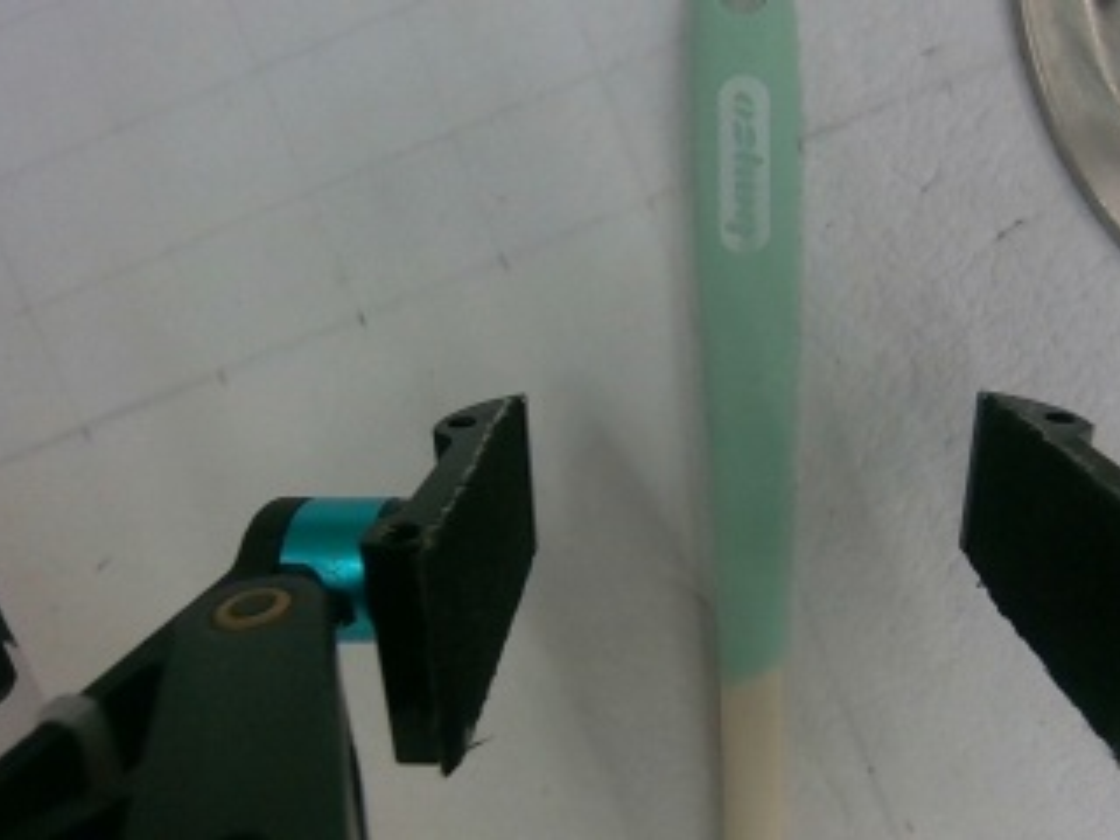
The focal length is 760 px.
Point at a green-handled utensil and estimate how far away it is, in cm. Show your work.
Pixel: (747, 351)
Opposite edges: (706, 420), (797, 418)
Span in pixels = √((797 − 706)² + (420 − 418)²) = 91 px
Real span ≈ 1.4 cm
Depth = focal length × real span ÷ span in pixels = 760 × 1.4 ÷ 91 = 11.7 cm
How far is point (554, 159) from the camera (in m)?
0.114
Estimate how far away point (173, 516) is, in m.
0.120
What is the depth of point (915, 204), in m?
0.115
